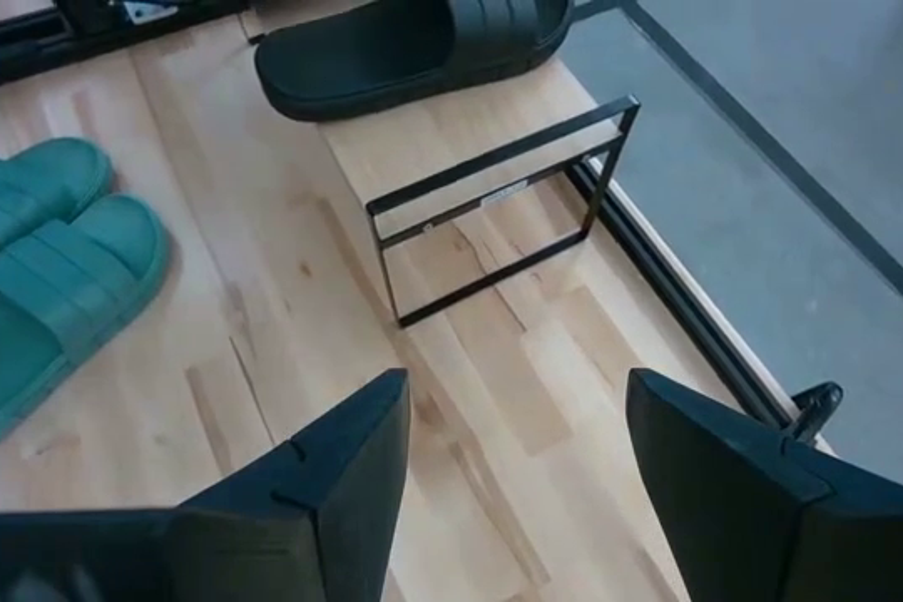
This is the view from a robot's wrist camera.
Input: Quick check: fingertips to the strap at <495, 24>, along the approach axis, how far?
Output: 332mm ahead.
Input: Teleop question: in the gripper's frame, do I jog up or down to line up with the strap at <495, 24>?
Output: Go up.
